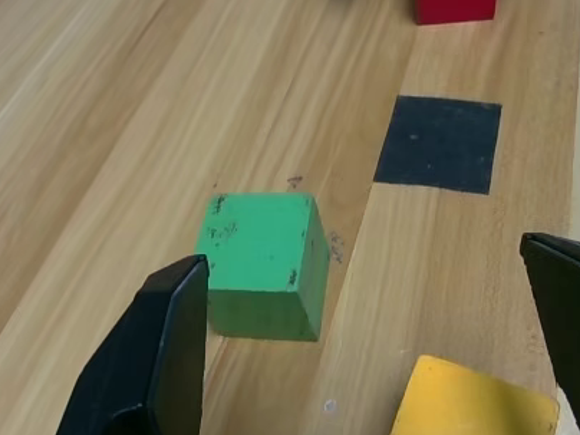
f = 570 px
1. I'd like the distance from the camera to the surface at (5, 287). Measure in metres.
About 0.253 metres
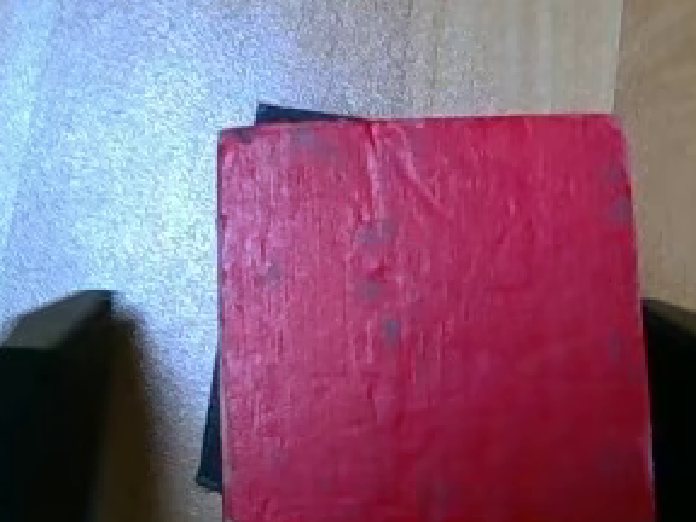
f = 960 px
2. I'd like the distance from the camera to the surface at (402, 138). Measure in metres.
About 0.089 metres
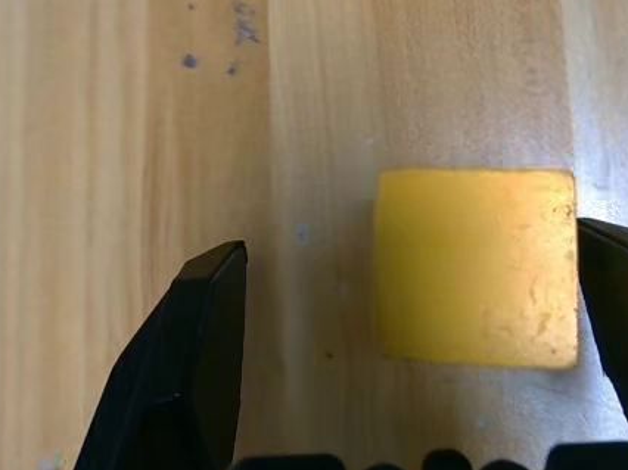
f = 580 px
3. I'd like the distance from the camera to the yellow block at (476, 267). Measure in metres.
About 0.111 metres
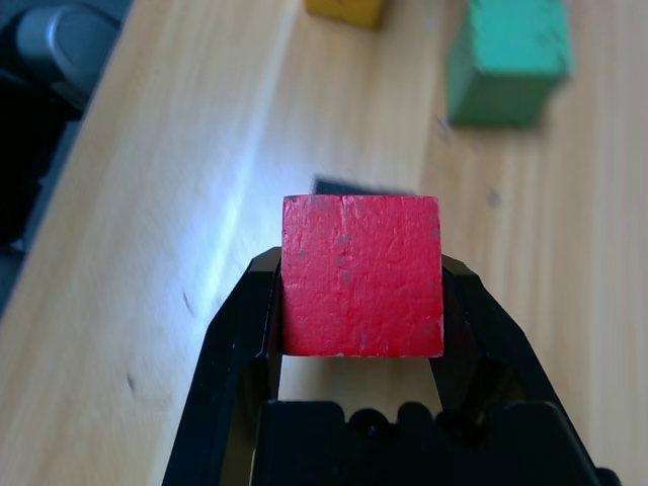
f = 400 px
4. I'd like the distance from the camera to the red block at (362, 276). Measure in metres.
About 0.104 metres
